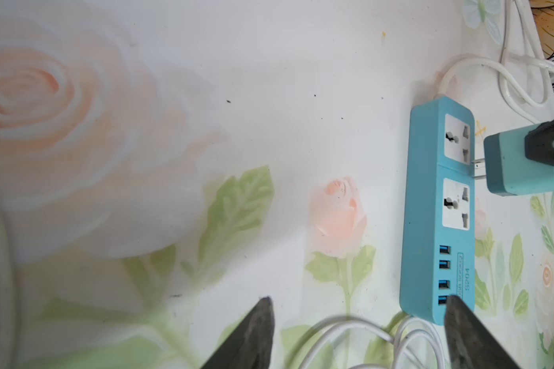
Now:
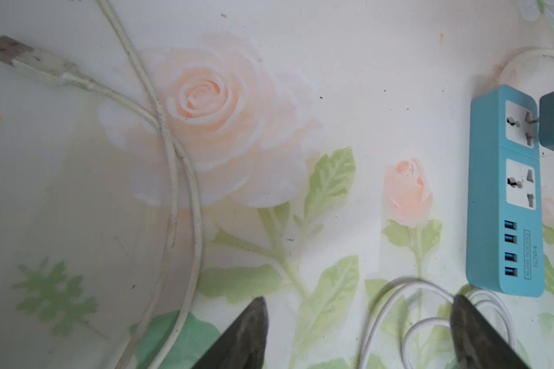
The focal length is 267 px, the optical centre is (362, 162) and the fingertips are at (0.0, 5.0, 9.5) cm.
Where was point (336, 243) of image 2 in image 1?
[244, 290]
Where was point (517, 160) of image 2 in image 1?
[454, 178]
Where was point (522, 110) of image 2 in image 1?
[461, 124]
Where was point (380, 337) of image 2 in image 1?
out of view
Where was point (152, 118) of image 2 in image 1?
out of view
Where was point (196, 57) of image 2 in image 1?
[15, 32]
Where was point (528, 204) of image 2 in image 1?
[462, 224]
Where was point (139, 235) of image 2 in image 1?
out of view
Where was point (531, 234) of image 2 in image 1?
[464, 256]
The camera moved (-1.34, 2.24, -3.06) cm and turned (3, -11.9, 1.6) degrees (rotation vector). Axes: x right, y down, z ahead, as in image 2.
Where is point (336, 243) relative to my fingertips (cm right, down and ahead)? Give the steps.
In image 1: (244, 290)
Lens distortion: small
With the camera's turn undone = (244, 290) rotated by (-3, 11.9, -1.6) degrees = (307, 301)
Parallax in y = 301 − 243 = 58 px
Pixels from centre = 301 − 162 = 139 px
Depth = (focal length × move down − pixels from centre × move ahead) / parallax = (267 × 2.24 − 139 × (-3.06)) / 58 = (598.08 − (-425.34)) / 58 = 1023.42 / 58 = 17.6 cm
Right of the camera ≈ -1.7 cm
Down from the camera ≈ 5.0 cm
From the fingertips = (right, down, depth) − fingertips = (-1.7, 5.0, 17.6) − (0.0, 5.0, 9.5) = (-1.7, 0.0, 8.1) cm
Between the fingers? no
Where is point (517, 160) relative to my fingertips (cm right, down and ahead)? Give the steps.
In image 1: (454, 178)
Lens distortion: small
With the camera's turn undone = (454, 178) rotated by (-3, 11.9, -1.6) degrees = (523, 191)
Parallax in y = 191 − 160 = 31 px
Pixels from centre = 191 − 162 = 29 px
Depth = (focal length × move down − pixels from centre × move ahead) / parallax = (267 × 2.24 − 29 × (-3.06)) / 31 = (598.08 − (-88.74)) / 31 = 686.82 / 31 = 22.2 cm
Right of the camera = (x − centre x) × depth / focal length = (517 − 362) × 22.2 / 267 = 12.9 cm
Down from the camera = (y − centre y) × depth / focal length = (160 − 162) × 22.2 / 267 = -0.2 cm
From the fingertips = (right, down, depth) − fingertips = (12.9, -0.2, 22.2) − (0.0, 5.0, 9.5) = (12.9, -5.2, 12.7) cm
Between the fingers? no
